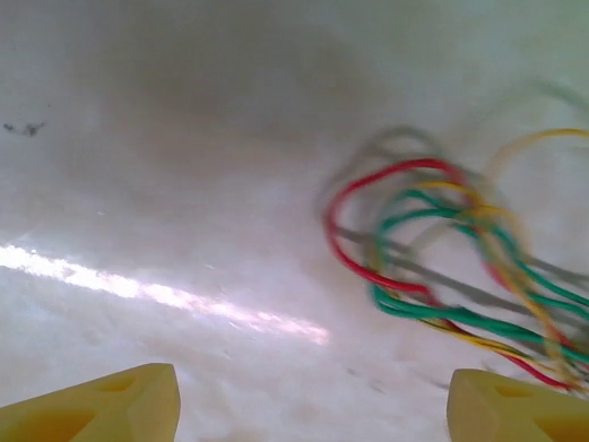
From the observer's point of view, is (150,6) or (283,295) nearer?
(150,6)

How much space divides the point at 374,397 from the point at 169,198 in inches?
4.55

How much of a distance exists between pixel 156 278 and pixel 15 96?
0.06 metres

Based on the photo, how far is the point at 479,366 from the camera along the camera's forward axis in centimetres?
19.2

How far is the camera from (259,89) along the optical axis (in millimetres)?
133

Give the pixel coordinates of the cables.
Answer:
(465, 279)

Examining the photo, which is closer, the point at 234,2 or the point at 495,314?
the point at 234,2

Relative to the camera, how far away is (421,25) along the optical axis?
0.459ft

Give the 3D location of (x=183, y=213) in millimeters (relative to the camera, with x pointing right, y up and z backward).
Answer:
(-34, 2, -138)

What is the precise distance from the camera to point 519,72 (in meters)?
0.15

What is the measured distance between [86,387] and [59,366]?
0.07 metres

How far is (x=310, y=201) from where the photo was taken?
14.8cm

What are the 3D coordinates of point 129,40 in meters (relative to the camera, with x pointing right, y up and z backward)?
(-0.044, 0.049, -0.121)

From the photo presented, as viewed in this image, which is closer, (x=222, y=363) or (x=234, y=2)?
(x=234, y=2)

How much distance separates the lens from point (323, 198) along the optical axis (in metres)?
0.15

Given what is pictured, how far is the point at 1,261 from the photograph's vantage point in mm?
129

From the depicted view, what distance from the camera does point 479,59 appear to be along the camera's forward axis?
149 millimetres

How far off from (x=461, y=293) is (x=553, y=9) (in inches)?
4.26
